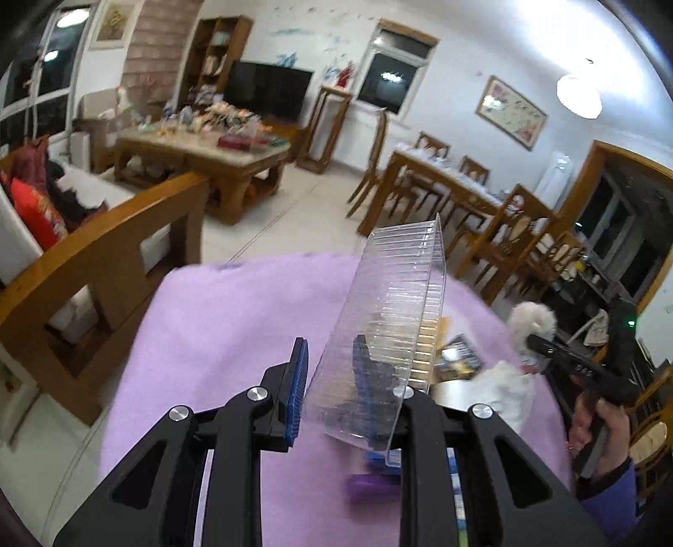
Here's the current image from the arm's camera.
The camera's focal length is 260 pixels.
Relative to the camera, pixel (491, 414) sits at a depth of 0.06 m.
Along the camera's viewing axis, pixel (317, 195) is 2.56 m out.
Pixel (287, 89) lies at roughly 2.65 m from the camera.
